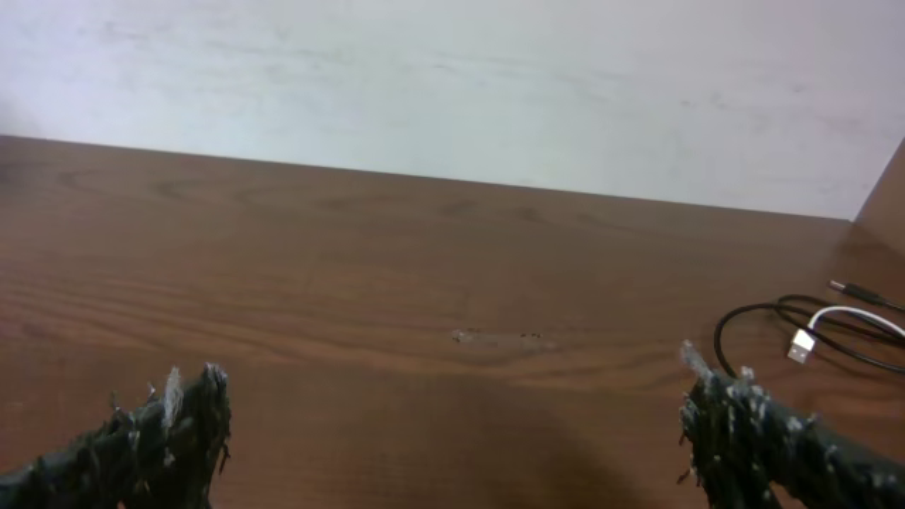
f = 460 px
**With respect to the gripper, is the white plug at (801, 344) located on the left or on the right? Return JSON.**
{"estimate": "right"}

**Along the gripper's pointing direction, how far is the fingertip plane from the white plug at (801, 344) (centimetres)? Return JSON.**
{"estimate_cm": 24.1}

